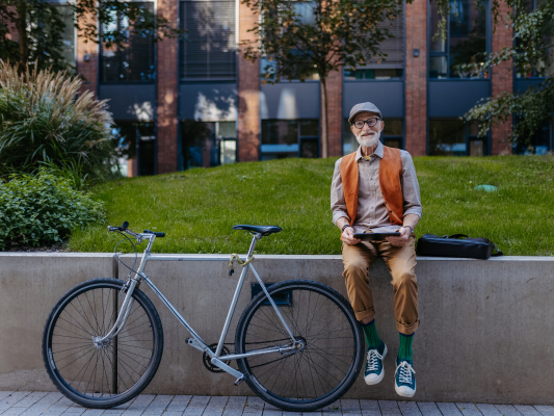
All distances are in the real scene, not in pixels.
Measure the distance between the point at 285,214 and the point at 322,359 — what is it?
2.35m

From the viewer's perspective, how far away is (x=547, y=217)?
215 inches

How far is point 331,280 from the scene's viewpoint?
3782 millimetres

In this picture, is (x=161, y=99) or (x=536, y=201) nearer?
(x=536, y=201)

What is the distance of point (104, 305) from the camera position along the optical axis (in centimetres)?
387

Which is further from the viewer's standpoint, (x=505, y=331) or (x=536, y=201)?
(x=536, y=201)

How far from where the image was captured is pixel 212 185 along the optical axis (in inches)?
304

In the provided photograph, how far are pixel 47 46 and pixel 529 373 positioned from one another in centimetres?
1647

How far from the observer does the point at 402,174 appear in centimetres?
366

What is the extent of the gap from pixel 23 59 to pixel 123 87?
6602 mm

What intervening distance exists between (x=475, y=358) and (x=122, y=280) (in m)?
2.82

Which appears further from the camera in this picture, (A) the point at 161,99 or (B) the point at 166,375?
(A) the point at 161,99

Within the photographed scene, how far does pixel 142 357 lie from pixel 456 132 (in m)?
17.8

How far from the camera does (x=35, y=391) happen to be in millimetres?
3942

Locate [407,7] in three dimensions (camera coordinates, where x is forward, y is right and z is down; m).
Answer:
(18.92, 5.20, -7.94)

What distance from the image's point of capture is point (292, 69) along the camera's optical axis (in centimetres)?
1315

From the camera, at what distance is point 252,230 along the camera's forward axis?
3.52 m

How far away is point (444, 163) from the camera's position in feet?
30.3

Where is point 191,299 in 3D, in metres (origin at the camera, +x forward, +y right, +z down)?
(3.87, -0.69, 0.74)

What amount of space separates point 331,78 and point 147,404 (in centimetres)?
1698

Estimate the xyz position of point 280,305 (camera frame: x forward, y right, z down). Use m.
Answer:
(3.74, 0.02, 0.76)

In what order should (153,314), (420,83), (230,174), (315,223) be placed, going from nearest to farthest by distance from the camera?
(153,314) → (315,223) → (230,174) → (420,83)

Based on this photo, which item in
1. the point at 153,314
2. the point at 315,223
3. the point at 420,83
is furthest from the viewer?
the point at 420,83
